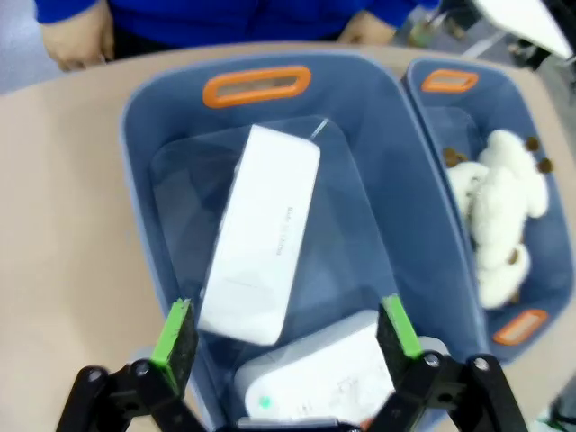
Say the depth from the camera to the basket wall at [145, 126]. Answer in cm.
19.8

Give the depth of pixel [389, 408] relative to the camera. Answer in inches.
2.9

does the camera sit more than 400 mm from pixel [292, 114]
Nope.

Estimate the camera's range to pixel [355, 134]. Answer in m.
0.286

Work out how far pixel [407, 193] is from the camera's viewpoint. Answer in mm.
246

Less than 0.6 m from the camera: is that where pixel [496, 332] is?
Yep.

